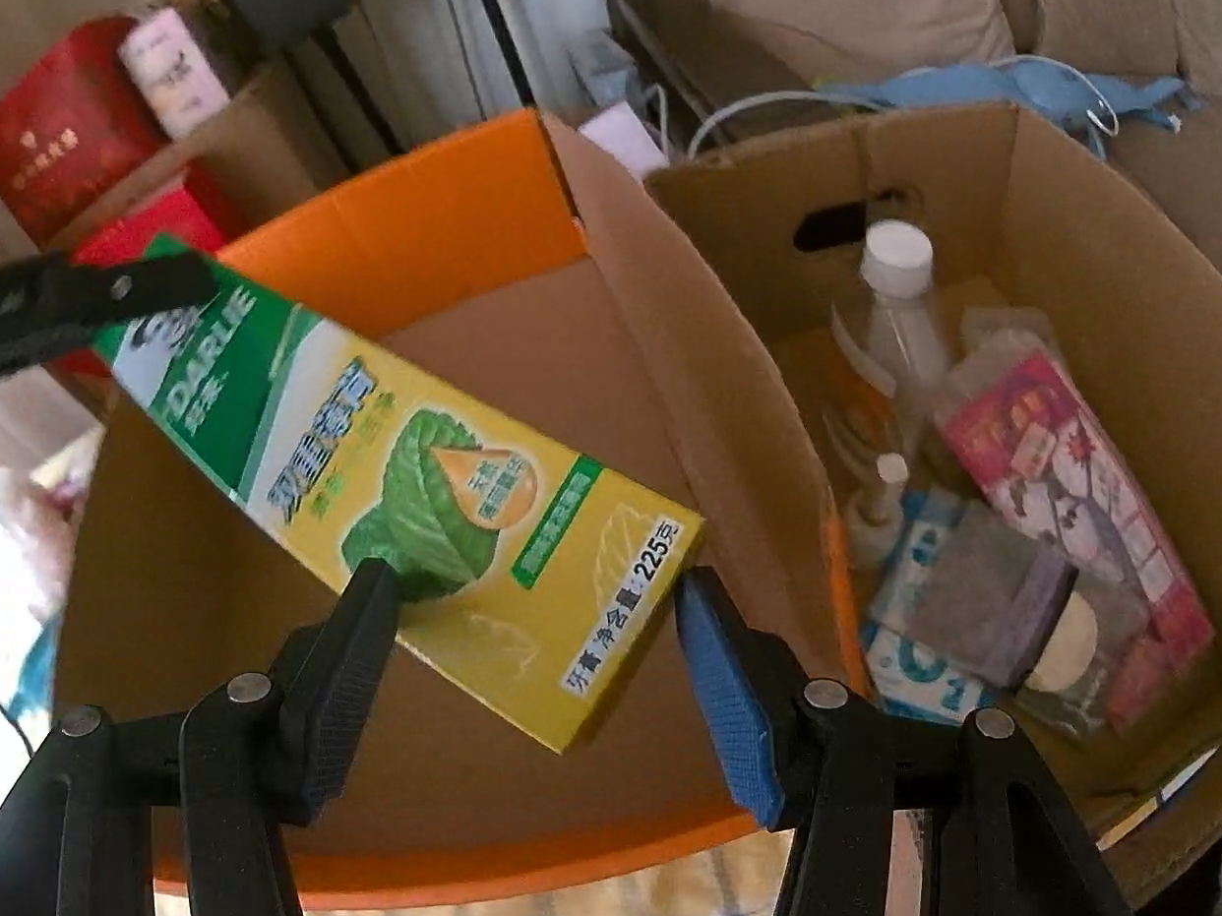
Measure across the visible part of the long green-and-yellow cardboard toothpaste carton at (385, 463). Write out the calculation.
Real size ≈ 5.2 cm
Opposite edges: (321, 578), (434, 378)
Apparent size = √((434 - 321)² + (578 - 378)²) = 230 px
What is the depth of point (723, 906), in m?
0.14
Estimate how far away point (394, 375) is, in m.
0.14
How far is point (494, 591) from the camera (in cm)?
11.2
